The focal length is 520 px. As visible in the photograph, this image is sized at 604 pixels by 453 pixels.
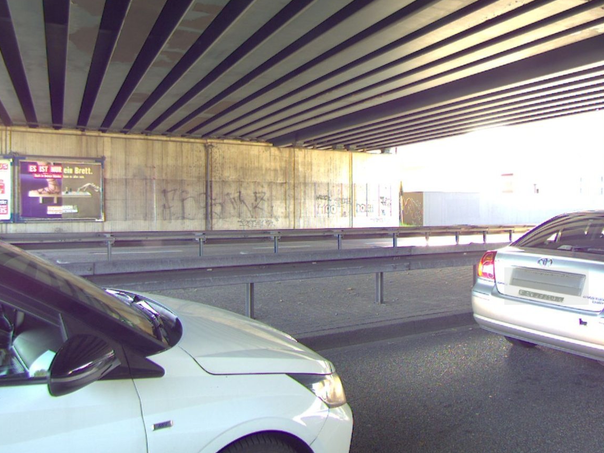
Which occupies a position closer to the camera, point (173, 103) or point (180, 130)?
point (173, 103)

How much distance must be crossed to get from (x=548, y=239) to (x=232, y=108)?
1745 cm

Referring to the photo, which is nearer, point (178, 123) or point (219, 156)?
point (178, 123)

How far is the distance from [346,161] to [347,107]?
38.0 feet

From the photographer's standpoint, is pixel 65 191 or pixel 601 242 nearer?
pixel 601 242

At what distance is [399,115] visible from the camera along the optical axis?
23339 mm

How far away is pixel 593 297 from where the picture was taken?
4.35 m

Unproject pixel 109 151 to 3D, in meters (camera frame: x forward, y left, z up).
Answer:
(24.34, 9.30, 3.47)

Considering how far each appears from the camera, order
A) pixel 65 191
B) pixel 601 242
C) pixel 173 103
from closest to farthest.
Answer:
pixel 601 242 → pixel 173 103 → pixel 65 191

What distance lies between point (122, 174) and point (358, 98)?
12.3 meters

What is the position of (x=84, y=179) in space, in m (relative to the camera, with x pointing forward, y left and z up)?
(23.66, 10.23, 2.10)

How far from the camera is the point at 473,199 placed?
40.1m

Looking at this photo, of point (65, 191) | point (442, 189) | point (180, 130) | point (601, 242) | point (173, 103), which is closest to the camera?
point (601, 242)

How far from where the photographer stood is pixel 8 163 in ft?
71.5

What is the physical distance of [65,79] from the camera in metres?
15.4

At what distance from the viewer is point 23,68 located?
46.5ft

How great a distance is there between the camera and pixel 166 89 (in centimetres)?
1708

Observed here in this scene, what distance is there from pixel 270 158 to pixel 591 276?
84.4ft

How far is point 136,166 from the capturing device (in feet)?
82.4

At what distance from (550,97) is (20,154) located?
21954mm

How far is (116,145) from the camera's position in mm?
24506

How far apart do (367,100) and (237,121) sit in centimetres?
727

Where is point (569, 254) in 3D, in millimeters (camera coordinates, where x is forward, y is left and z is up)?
(4488, -2213, -217)
